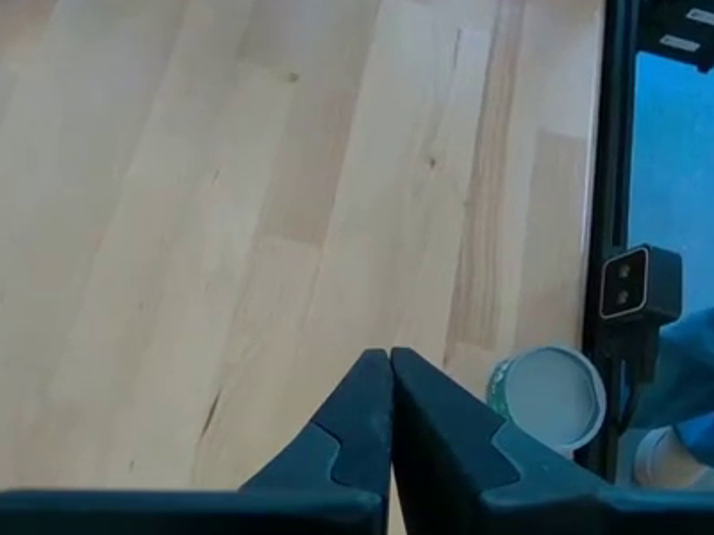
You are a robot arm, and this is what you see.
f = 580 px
In terms of distance from the camera, does the spot at (598,220) exceed the spot at (395,384)? Reply YES or NO.
YES
In terms of distance from the camera, does the spot at (0,111) exceed the spot at (486,84)? Reply YES or NO.
NO
Estimate the camera's range to the spot at (343,138). No need to be exact.
17 inches
